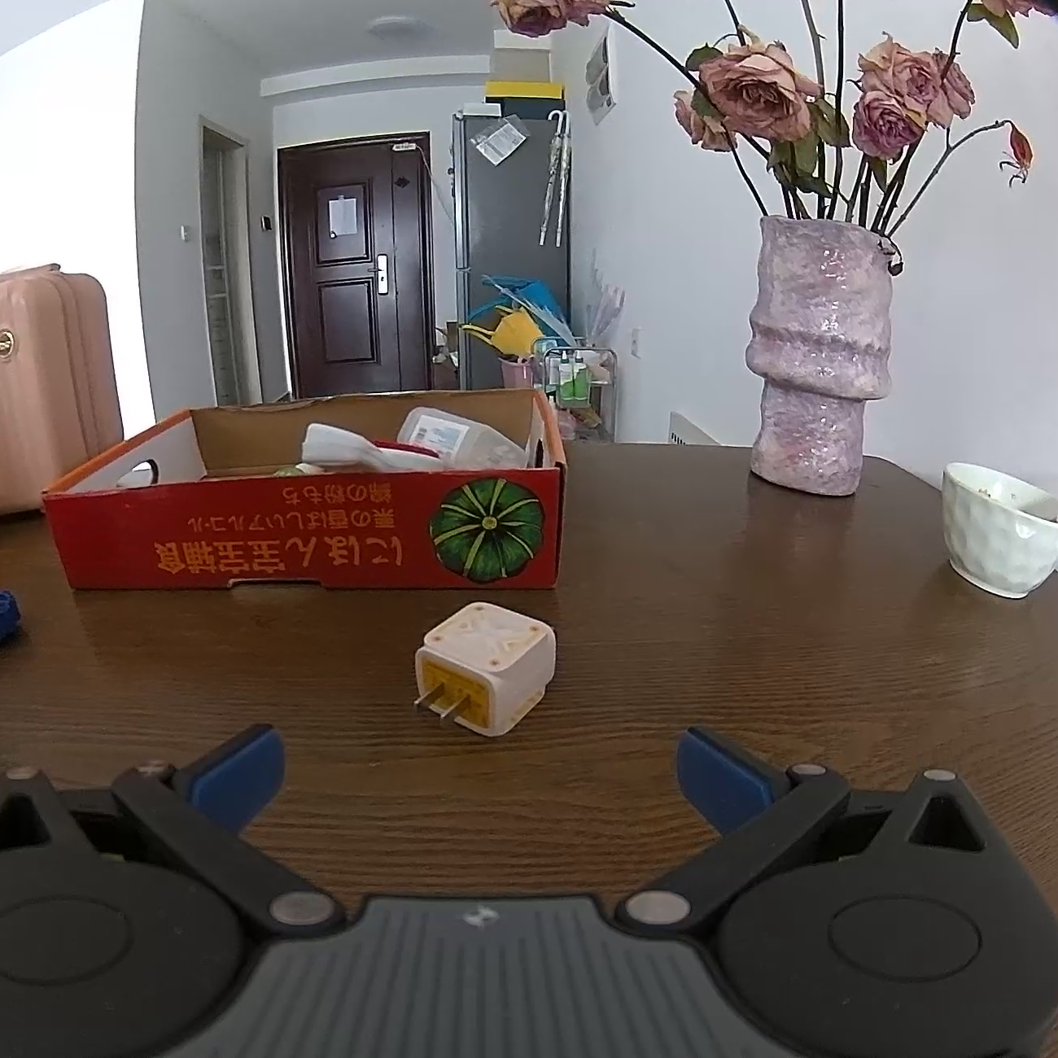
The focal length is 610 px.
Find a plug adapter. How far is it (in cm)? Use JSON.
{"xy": [487, 668], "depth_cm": 21.4}
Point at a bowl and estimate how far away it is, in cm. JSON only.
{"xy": [1003, 534], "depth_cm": 28.2}
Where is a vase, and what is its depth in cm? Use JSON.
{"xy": [819, 359], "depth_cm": 40.4}
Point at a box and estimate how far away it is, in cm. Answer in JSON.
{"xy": [319, 538], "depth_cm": 31.3}
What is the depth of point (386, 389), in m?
4.524
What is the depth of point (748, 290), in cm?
94.1
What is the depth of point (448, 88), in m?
3.296
